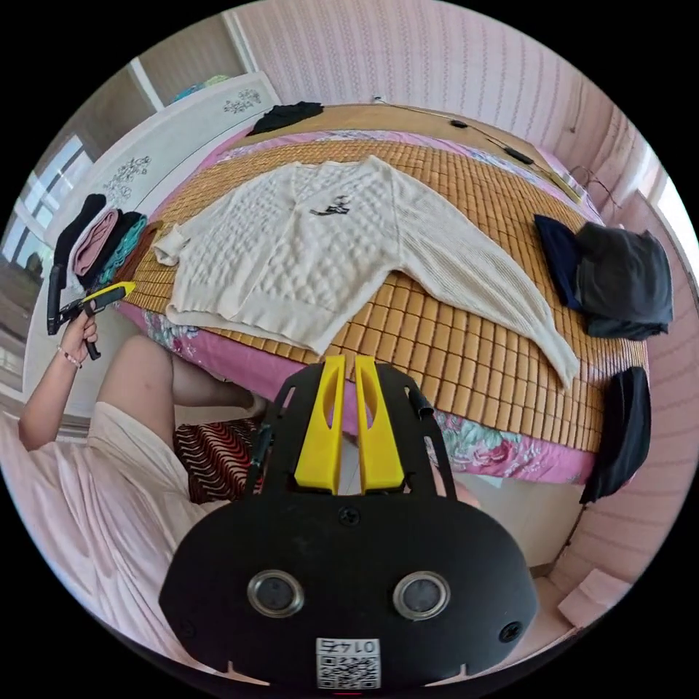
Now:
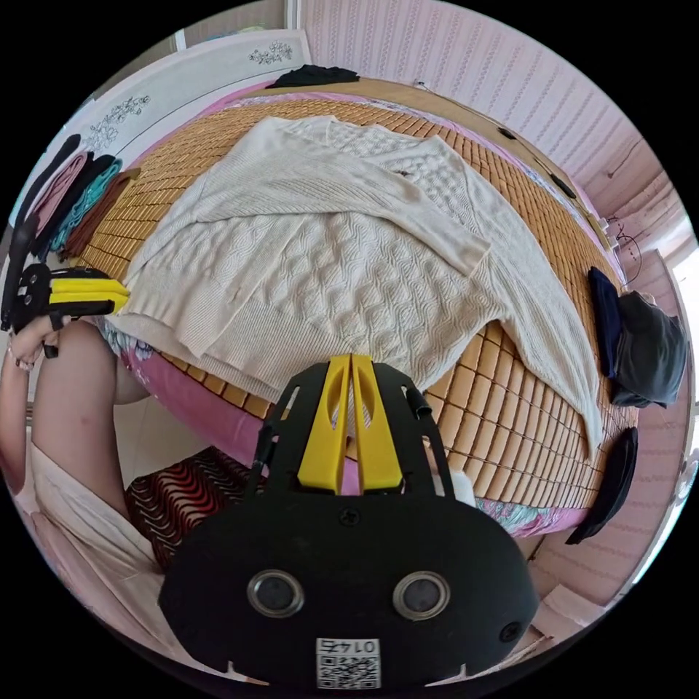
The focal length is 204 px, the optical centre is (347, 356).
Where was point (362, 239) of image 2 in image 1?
[310, 247]
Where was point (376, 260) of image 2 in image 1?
[318, 256]
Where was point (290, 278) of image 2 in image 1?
[273, 276]
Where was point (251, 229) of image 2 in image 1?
[250, 254]
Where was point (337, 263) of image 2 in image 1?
[296, 264]
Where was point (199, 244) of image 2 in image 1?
[223, 267]
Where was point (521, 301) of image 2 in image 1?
[427, 255]
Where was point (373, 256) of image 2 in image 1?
[317, 255]
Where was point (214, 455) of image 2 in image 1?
[240, 419]
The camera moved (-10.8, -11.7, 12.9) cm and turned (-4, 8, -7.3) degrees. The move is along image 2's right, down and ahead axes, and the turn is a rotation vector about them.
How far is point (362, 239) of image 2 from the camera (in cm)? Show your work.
Same point in image 1: (310, 247)
Lens distortion: too large to triangulate
Depth ≈ 20.7 cm
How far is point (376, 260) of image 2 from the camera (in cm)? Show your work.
Same point in image 1: (318, 256)
Lens distortion: too large to triangulate
Depth ≈ 20.6 cm
